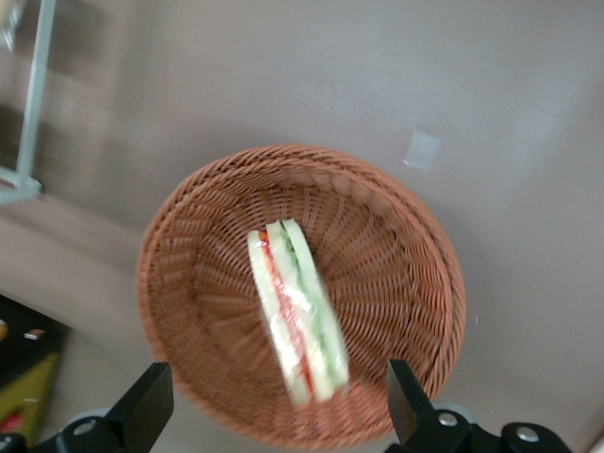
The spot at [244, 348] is 0.7 inches above the table.
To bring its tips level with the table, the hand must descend 8.1 inches.
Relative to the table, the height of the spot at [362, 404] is 1.6 inches.
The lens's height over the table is 13.6 inches.
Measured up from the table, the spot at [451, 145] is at 0.0 inches.
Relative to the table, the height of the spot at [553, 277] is 0.0 inches.
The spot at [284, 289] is 2.9 inches above the table.
